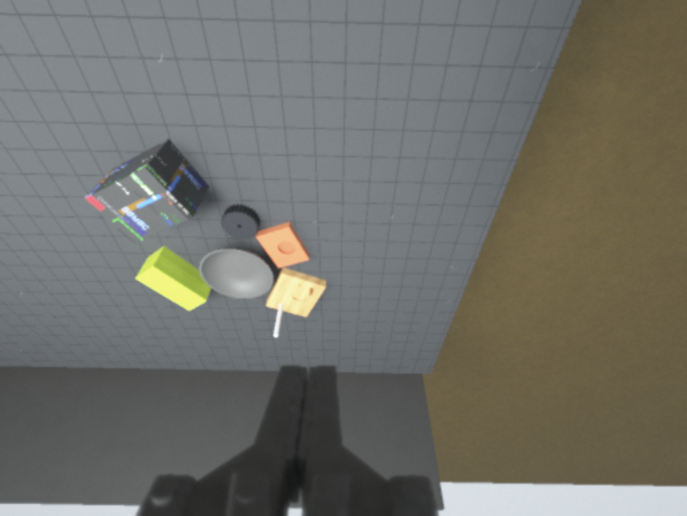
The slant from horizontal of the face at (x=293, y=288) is 6°.
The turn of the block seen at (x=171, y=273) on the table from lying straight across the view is 54°.
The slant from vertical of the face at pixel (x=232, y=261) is 90°.
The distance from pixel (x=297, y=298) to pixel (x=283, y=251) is 11.0 cm.
